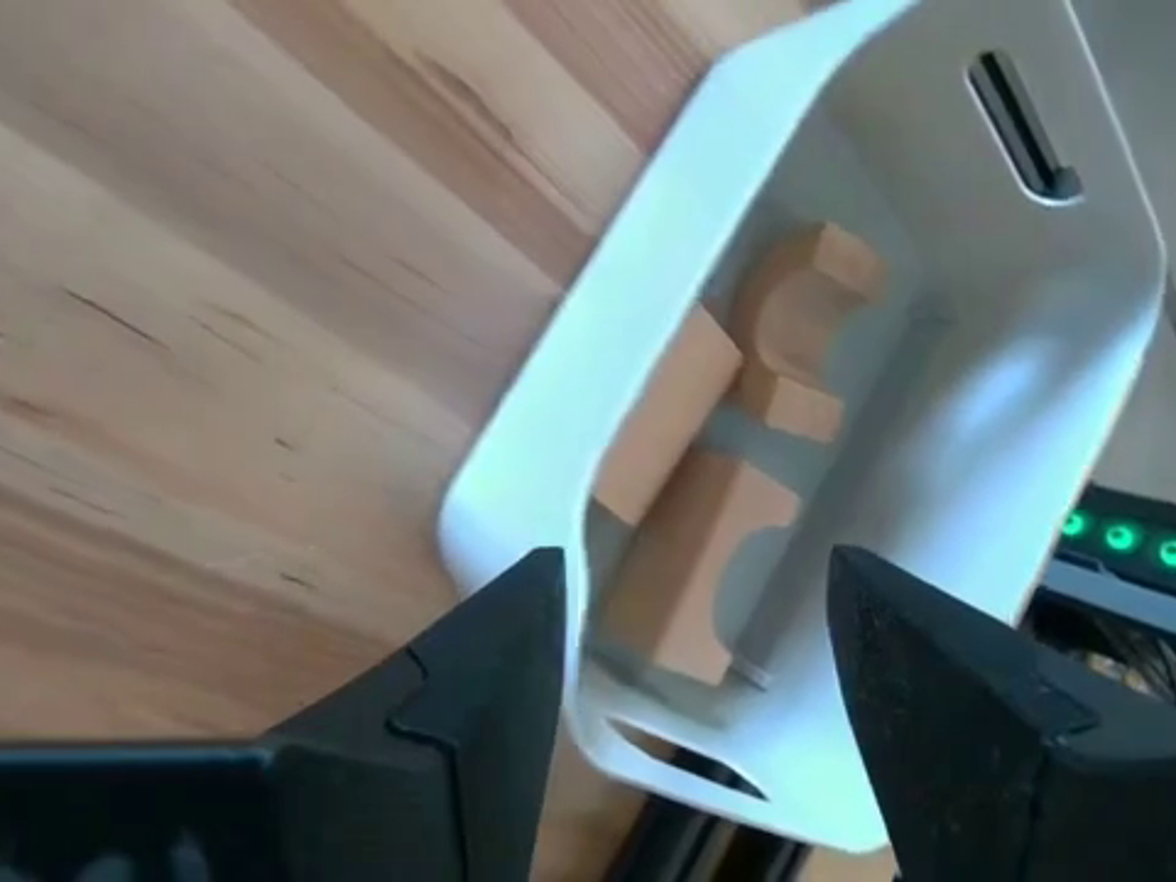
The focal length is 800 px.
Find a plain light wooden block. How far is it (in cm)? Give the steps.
Location: (723, 501)
Edge pixels: (653, 663), (742, 461)
Size in the image = √((742 - 653)² + (663 - 461)²) = 221 px
Physical size ≈ 6.1 cm
Distance = focal length · physical size / size in the image = 800 · 6.1 / 221 = 22.1 cm
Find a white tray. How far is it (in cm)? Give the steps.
Location: (831, 131)
Edge pixels: (597, 247), (1060, 519)
Size in the image = √((1060 - 597)² + (519 - 247)²) = 537 px
Physical size ≈ 15.6 cm
Distance = focal length · physical size / size in the image = 800 · 15.6 / 537 = 23.2 cm
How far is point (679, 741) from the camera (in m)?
0.22
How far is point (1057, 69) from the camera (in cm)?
20.0
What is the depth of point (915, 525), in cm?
26.1
